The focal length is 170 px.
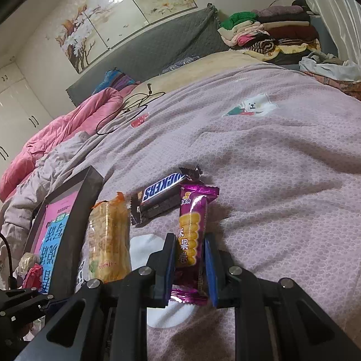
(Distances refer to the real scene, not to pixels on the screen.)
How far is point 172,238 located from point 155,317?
0.07m

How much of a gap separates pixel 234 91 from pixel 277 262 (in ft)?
1.04

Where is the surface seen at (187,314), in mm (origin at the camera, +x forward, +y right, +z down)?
(94, 3, 95)

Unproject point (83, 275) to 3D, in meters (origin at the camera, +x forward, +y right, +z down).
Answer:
(0.158, -0.120, 0.111)

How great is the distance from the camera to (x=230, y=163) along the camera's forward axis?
0.15 m

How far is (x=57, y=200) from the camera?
0.34 metres

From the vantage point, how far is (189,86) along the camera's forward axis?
0.49m

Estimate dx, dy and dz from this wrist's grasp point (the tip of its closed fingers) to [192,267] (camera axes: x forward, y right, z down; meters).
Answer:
(-0.023, -0.001, 0.011)

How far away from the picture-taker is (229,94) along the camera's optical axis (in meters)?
0.30

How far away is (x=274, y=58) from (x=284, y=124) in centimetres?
138.9

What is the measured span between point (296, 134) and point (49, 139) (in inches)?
45.00

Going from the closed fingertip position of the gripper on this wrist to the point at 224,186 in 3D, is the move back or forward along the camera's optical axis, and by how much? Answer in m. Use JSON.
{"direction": "forward", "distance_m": 0.020}

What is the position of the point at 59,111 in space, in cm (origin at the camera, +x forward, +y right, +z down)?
(219.8, -208.0, -122.0)

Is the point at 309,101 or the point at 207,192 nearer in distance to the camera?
the point at 207,192

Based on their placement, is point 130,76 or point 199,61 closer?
point 199,61

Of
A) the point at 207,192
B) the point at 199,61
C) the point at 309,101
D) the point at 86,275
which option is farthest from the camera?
the point at 199,61

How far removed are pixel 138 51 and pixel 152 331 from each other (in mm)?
2233

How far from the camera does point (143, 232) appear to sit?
154mm

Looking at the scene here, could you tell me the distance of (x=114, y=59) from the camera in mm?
1609

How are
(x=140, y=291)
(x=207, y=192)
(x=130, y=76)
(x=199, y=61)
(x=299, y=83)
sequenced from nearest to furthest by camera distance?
(x=140, y=291) → (x=207, y=192) → (x=299, y=83) → (x=199, y=61) → (x=130, y=76)

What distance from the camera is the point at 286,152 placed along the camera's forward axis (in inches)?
5.18

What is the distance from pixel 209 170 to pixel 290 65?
1489mm

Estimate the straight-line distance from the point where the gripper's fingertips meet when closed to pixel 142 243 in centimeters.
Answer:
5.0

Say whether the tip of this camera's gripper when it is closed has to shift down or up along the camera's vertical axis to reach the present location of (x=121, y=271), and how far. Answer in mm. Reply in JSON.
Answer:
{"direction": "down", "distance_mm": 34}

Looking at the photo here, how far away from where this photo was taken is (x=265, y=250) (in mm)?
103

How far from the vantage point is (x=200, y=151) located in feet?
0.58

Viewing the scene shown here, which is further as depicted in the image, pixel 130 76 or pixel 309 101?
pixel 130 76
